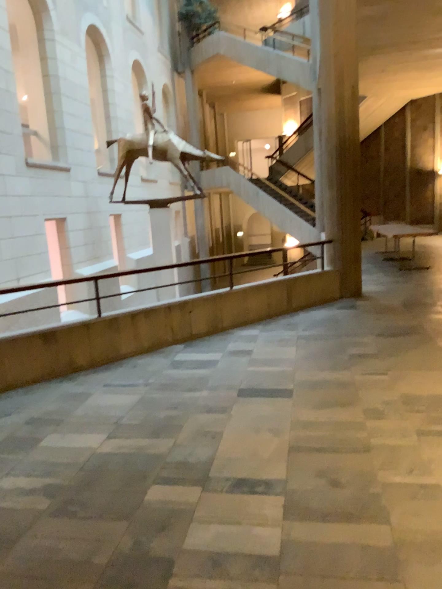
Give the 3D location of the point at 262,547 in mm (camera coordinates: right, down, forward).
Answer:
(183, 1151, 2199)

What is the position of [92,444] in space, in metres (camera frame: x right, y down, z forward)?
(-0.88, 1.02, 3.29)

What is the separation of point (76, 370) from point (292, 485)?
9.54ft

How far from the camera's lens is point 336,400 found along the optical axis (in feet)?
12.3

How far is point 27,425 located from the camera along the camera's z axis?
144 inches

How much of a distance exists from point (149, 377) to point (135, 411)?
0.78m

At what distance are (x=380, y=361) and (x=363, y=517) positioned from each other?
2.34 m

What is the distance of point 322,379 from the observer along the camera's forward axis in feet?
13.7

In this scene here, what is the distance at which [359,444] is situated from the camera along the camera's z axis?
3.07 meters

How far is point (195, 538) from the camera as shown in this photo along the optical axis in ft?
7.50

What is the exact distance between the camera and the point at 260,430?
3346 millimetres

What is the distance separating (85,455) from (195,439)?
2.37ft

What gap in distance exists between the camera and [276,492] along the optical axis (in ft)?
8.56

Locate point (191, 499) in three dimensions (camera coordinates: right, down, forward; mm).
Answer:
(-164, 1099, 2590)

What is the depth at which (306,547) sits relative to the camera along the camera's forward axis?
2.19 m

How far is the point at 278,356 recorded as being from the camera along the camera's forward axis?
15.9 feet

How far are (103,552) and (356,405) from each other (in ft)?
6.98

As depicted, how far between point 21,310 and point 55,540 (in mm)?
2842
